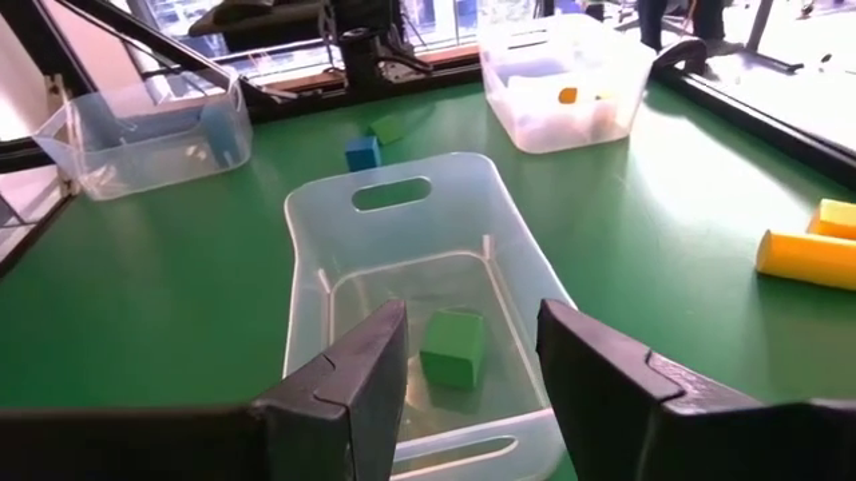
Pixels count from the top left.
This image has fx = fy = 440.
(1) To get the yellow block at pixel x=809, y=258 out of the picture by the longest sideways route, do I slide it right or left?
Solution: Left.
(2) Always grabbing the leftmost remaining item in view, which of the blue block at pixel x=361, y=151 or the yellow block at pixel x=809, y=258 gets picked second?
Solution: The yellow block.
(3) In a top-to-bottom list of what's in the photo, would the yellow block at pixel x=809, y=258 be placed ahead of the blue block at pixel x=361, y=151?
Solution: No.
